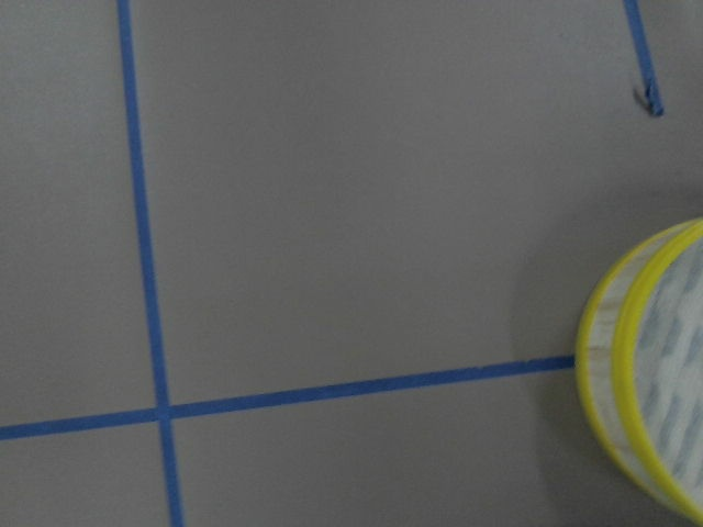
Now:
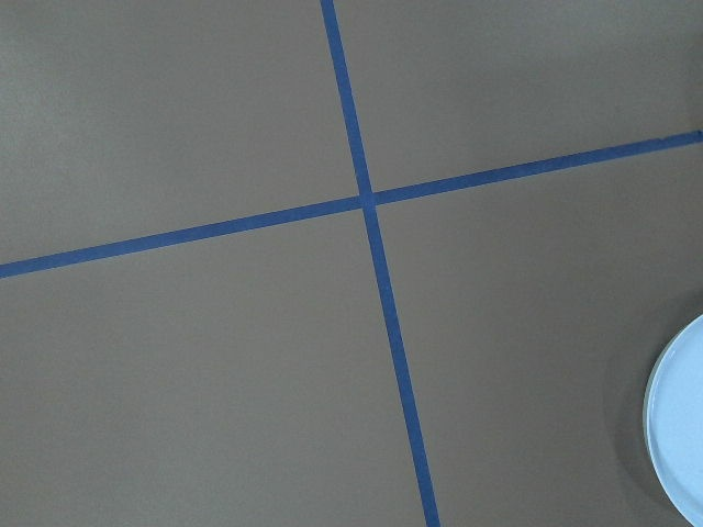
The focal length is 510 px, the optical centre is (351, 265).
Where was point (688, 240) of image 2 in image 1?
[500, 482]
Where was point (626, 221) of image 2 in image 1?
[434, 455]
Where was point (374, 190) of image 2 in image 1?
[172, 403]
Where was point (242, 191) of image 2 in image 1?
[42, 394]
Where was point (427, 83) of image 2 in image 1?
[238, 294]
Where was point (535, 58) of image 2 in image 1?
[352, 273]
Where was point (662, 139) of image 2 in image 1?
[481, 368]
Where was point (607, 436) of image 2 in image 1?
out of view
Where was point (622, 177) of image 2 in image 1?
[433, 407]
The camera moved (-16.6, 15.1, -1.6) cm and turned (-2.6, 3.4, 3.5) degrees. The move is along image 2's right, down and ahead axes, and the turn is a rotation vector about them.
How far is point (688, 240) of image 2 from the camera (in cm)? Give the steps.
In image 1: (500, 482)
Lens distortion: small
With the camera's turn undone = (500, 482) rotated by (2.6, -3.4, -3.5) degrees = (477, 444)
Parallax in x = 477 - 688 = -211 px
Pixels from centre = 477 - 351 = 126 px
Depth = (focal length * move right - pixels from centre * move ahead) / parallax = (510 * (-16.6) - 126 * (-1.6)) / (-211) = (-8466 - (-201.6)) / (-211) = -8264.4 / (-211) = 39.2 cm
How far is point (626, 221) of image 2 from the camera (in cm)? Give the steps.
In image 1: (434, 455)
Lens distortion: small
With the camera's turn undone = (434, 455) rotated by (2.6, -3.4, -3.5) degrees = (413, 423)
Parallax in x = 413 - 626 = -213 px
Pixels from centre = 413 - 351 = 62 px
Depth = (focal length * move right - pixels from centre * move ahead) / parallax = (510 * (-16.6) - 62 * (-1.6)) / (-213) = (-8466 - (-99.2)) / (-213) = -8366.8 / (-213) = 39.3 cm
